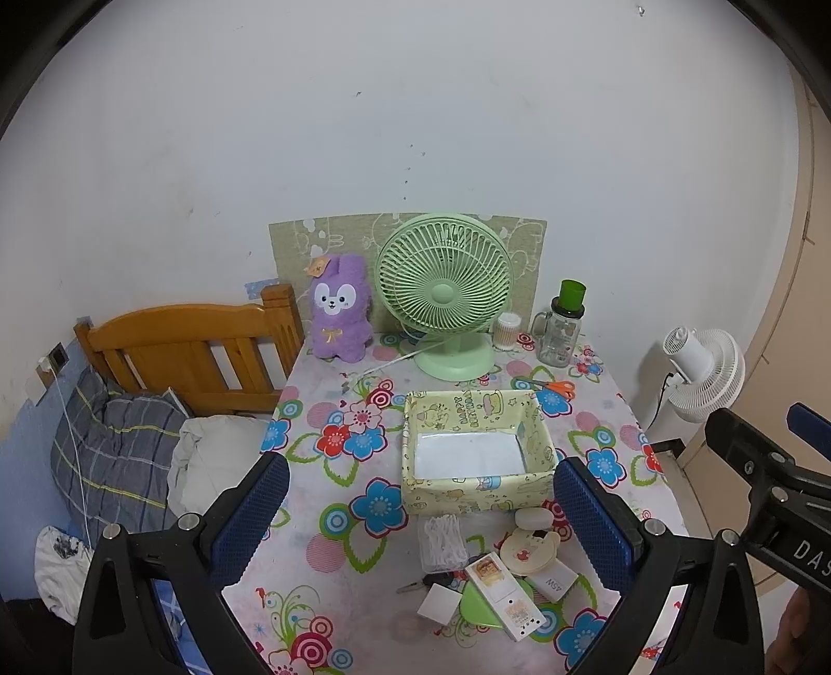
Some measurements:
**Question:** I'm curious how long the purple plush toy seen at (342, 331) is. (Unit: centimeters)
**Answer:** 22.1 cm

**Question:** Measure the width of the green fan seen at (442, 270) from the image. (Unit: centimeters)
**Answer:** 20.9 cm

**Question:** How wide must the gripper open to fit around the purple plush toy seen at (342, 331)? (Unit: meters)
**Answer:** 0.117 m

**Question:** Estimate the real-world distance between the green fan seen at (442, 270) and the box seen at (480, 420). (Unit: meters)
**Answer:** 0.237 m

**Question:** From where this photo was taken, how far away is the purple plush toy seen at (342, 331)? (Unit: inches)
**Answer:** 25.0 in

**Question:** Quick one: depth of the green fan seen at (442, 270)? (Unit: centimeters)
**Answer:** 44.3 cm

